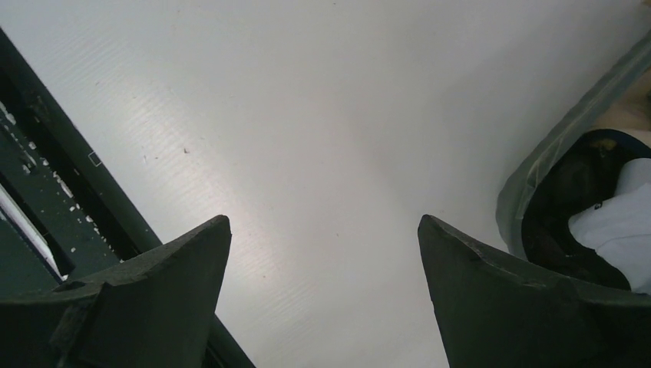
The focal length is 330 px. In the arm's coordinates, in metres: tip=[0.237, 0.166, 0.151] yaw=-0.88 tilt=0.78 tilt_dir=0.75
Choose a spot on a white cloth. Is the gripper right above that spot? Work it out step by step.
White cloth: at (611, 226)
Going straight down, the gripper lands at: (335, 184)
Error right in the image ≈ 0.184 m
Error up in the image ≈ -0.018 m
Image right, in the arm's axes = (cos(yaw), sin(yaw)) = (cos(-0.88), sin(-0.88)) = (0.637, -0.771)
Image up, in the arm's axes = (-sin(yaw), cos(yaw)) = (0.771, 0.637)
Move = error right · image right + error up · image up = 0.184 · (0.637, -0.771) + (-0.018) · (0.771, 0.637) = (0.103, -0.153) m
Target = tip + move = (0.237, 0.166) + (0.103, -0.153) = (0.340, 0.013) m
Distance to move = √(0.103² + (-0.153)²) = 0.184 m
Lined up (within 0.02 m)? 0.184 ≥ 0.02, so no
